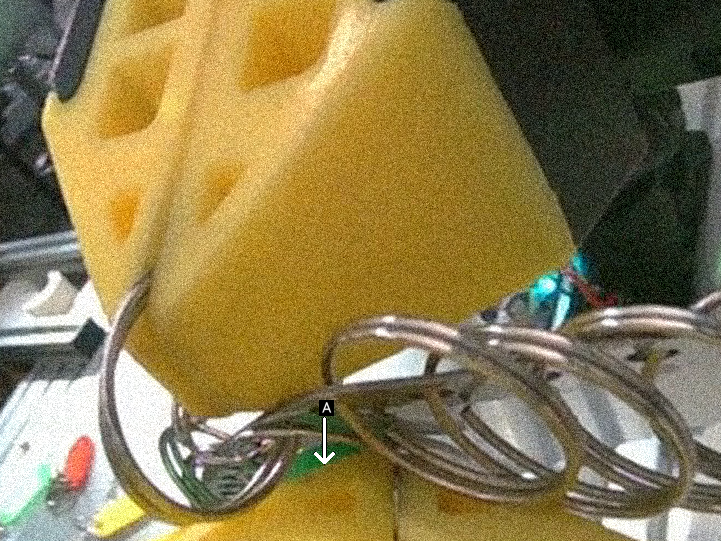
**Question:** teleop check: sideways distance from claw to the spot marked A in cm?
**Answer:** 0.8 cm to the left

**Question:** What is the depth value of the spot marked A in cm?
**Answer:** Approx. 8.6 cm

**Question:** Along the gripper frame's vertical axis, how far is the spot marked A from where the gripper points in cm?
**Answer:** 0.9 cm up

